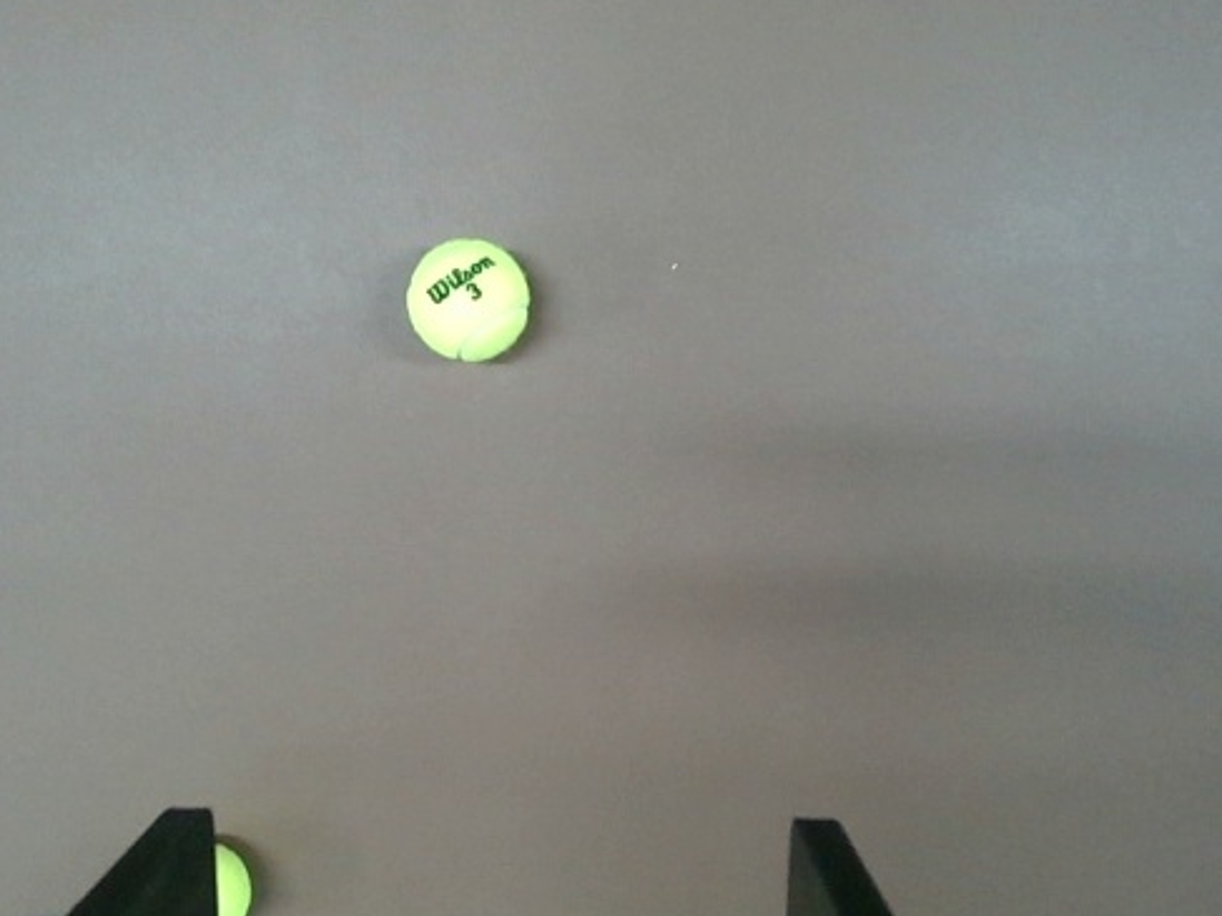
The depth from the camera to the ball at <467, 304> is 20.9 inches.
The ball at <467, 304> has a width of 2.8 inches.
